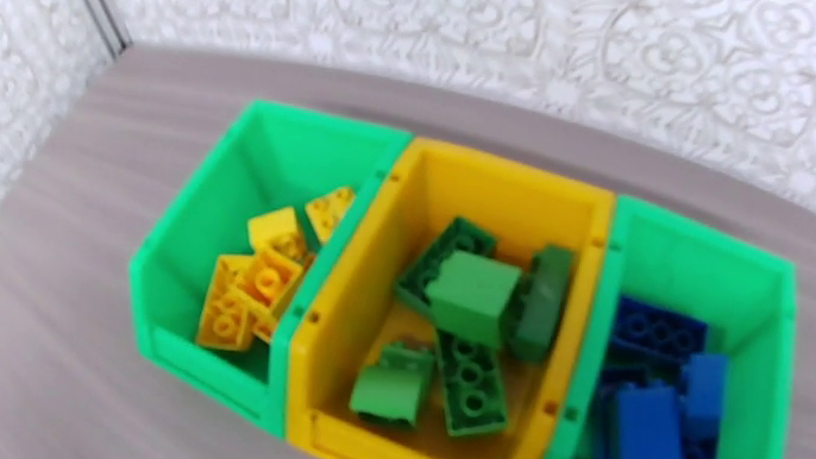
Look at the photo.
[request] Which direction, left or right in the image, do you nudge the small blue brick seen at (x=705, y=370) to move it farther from the yellow lego seen at (x=226, y=319)? Format: JSON
[reply] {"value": "right"}
[request] A person facing the same way as the camera: which side of the yellow lego seen at (x=226, y=319) is the small blue brick seen at (x=705, y=370) on for them, left or right? Format: JSON
[reply] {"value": "right"}
[request] Which side of the photo, top or bottom, should a crop start from so that the small blue brick seen at (x=705, y=370) disappears before the small green brick seen at (x=471, y=291)? Format: JSON
[reply] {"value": "bottom"}
